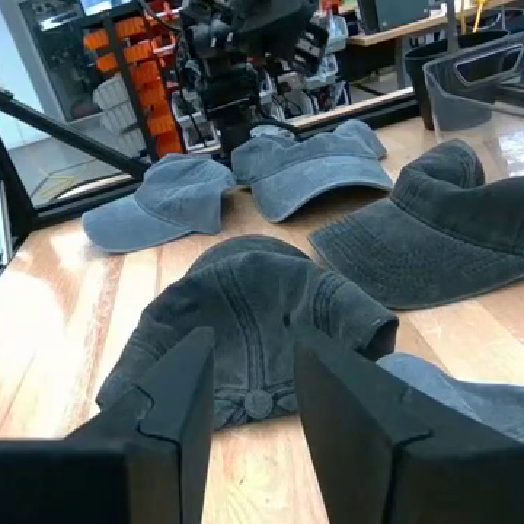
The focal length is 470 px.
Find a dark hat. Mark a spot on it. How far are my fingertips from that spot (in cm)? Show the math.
Where the fingertips would meet: at (249, 346), depth ~ 10.9 cm
Dark hat: at (252, 291), depth ~ 32.7 cm
Ahead = object depth - fingertip depth = 32.7 - 10.9 = 21.8 cm
Right of the fingertips ~ 2.3 cm
Down from the fingertips ~ -0.1 cm
Straight-line distance = sqrt(ahead**2 + right**2 + down**2) = sqrt(21.8**2 + 2.3**2 + (-0.1)**2) = 21.9 cm
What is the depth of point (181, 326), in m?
0.33
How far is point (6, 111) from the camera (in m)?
0.68
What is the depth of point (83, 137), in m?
0.71
